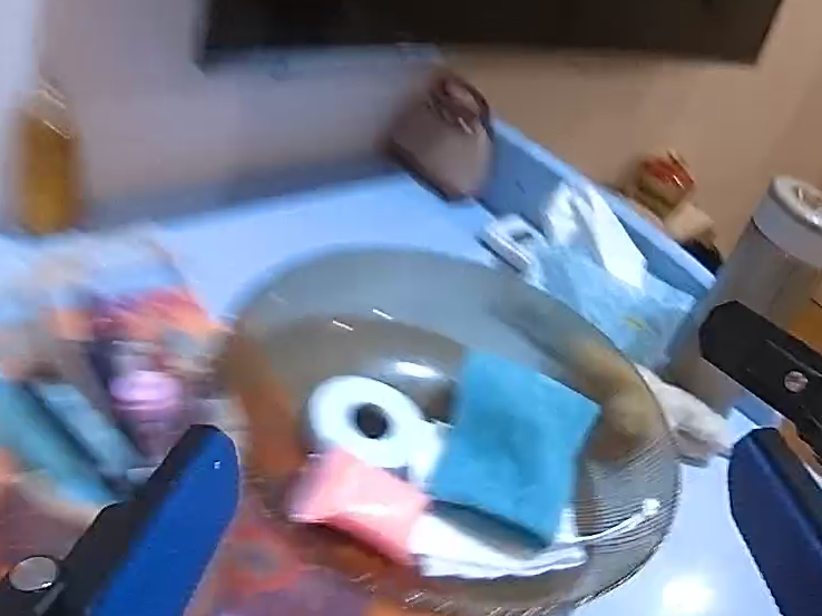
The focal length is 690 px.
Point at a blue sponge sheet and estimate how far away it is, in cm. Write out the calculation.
Pixel: (506, 465)
Edge pixels: (451, 423), (576, 472)
Size in pixels = √((576 − 451)² + (472 − 423)²) = 134 px
Real size ≈ 8.2 cm
Distance = focal length × real size / size in pixels = 690 × 8.2 / 134 = 42.2 cm
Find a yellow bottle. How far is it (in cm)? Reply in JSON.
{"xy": [48, 127], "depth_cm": 40.8}
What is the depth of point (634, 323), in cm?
51.8
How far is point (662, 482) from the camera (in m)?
0.373
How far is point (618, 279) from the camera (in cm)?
52.7
